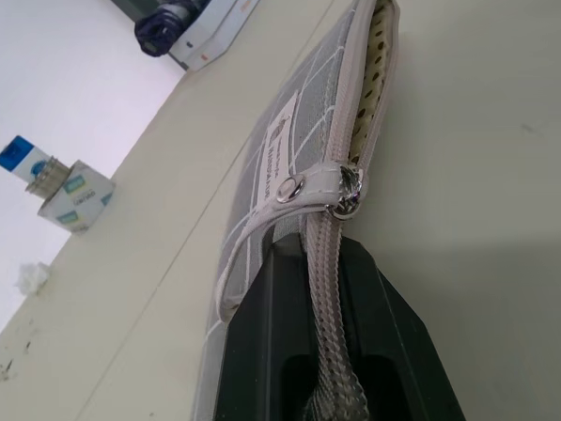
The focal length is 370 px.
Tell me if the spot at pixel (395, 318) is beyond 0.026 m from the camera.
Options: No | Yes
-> Yes
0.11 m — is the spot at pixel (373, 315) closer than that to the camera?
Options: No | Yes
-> Yes
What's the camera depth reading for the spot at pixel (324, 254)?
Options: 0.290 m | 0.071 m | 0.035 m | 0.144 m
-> 0.071 m
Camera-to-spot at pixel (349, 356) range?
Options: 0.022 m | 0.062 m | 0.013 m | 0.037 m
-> 0.062 m
